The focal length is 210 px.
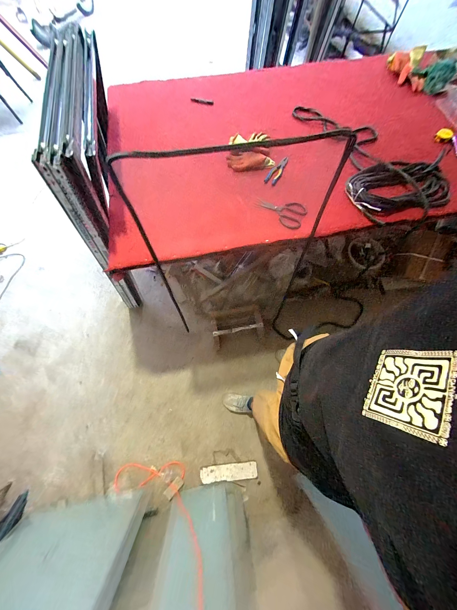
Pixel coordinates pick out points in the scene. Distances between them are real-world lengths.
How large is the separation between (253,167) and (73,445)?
202.5cm

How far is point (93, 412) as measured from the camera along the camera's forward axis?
1.436 metres

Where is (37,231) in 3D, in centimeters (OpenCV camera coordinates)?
(-178.5, -69.0, 191.8)

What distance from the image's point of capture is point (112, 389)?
4.848 ft

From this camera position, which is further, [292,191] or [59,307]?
[59,307]

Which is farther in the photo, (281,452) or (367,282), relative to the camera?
(367,282)

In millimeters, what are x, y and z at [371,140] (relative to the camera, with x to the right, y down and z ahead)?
(839, -970, 1208)

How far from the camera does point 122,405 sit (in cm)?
143.4

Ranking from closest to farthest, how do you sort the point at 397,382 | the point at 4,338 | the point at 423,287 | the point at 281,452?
the point at 397,382 → the point at 281,452 → the point at 4,338 → the point at 423,287

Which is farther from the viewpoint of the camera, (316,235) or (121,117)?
(121,117)

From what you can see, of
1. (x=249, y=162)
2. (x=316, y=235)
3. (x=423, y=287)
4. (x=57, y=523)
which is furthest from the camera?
(x=423, y=287)

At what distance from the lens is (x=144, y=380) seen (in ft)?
4.795

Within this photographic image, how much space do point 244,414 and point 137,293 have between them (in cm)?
117.2

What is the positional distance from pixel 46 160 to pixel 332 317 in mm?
1951

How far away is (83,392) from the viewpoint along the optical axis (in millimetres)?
1466

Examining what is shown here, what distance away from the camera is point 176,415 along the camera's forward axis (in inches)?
55.57

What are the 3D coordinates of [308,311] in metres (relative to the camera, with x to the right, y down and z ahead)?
(0.675, 0.051, 1.738)

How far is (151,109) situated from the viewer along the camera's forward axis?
1297mm

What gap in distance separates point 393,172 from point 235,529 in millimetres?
2010

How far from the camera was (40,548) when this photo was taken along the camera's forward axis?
1.301m

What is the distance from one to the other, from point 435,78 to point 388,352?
2340mm

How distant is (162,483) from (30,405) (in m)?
1.062

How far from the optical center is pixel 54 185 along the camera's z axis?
2.106 feet
